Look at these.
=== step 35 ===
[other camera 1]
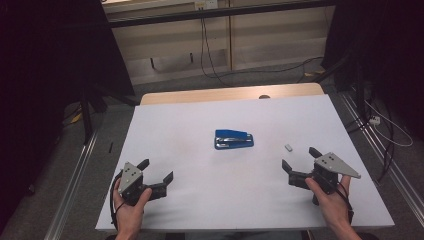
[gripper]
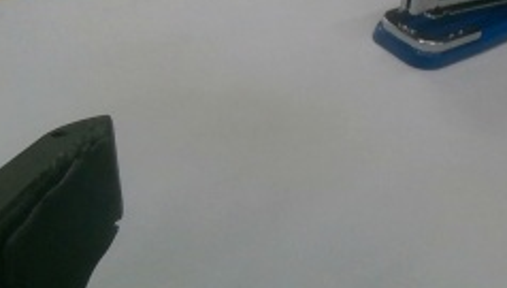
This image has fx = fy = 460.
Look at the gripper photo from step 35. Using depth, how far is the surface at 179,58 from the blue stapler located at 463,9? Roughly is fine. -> 19 cm
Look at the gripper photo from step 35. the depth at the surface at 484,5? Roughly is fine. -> 29 cm
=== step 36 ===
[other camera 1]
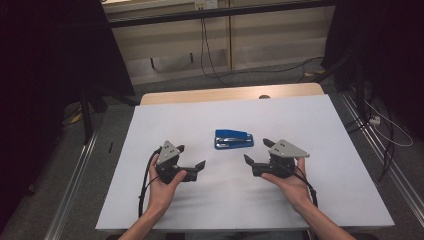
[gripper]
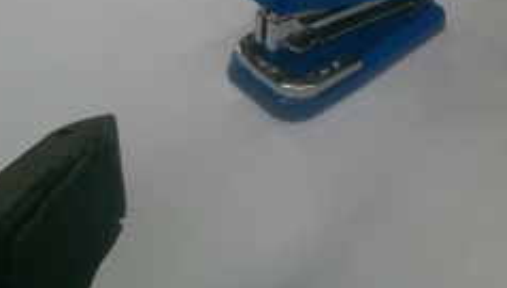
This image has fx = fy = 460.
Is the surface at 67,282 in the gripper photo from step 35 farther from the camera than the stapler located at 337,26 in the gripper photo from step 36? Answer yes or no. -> No
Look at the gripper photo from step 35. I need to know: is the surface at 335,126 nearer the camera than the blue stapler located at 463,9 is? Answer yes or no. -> Yes
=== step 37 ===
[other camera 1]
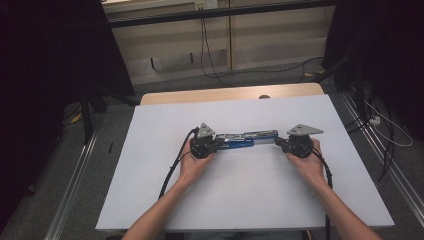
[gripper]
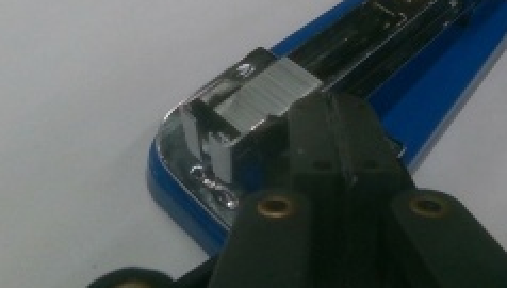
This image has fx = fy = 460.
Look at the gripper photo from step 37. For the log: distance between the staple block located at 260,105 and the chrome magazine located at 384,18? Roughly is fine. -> 6 cm
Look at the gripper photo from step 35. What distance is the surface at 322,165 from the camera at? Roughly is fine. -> 22 cm
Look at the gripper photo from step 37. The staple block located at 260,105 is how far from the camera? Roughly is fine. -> 9 cm
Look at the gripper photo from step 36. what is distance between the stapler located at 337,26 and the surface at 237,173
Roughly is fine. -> 9 cm
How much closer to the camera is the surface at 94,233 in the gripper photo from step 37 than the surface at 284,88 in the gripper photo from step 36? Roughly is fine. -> 9 cm
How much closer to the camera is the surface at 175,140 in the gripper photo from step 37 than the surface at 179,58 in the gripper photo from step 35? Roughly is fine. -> 18 cm
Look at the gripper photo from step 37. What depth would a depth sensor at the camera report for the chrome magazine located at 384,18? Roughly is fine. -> 12 cm
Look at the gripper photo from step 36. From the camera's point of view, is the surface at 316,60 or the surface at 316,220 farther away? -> The surface at 316,60
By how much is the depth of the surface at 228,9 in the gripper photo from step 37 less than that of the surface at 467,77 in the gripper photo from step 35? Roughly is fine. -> 10 cm
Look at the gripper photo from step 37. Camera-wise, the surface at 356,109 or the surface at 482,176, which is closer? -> The surface at 356,109
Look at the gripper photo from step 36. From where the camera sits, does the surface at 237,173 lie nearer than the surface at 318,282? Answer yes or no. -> No
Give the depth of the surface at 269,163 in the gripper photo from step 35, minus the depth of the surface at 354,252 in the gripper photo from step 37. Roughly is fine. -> 15 cm
